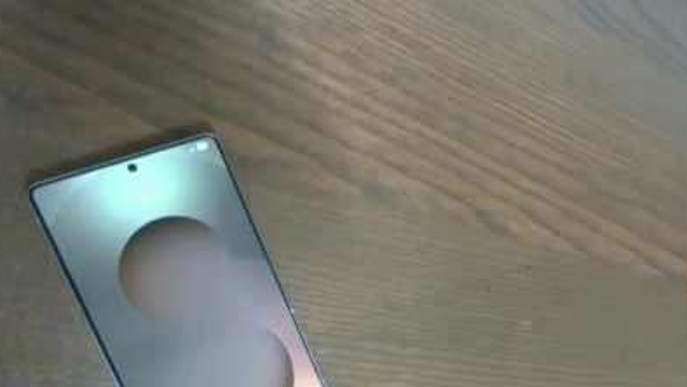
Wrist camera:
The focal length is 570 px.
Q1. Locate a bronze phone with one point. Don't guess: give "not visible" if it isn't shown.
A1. (194, 335)

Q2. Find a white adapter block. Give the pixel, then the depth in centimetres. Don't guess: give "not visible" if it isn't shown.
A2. not visible

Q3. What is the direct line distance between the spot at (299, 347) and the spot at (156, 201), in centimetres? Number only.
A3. 9.1

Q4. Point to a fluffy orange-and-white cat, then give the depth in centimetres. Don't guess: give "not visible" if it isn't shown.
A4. not visible

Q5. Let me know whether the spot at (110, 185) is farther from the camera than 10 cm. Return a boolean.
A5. True

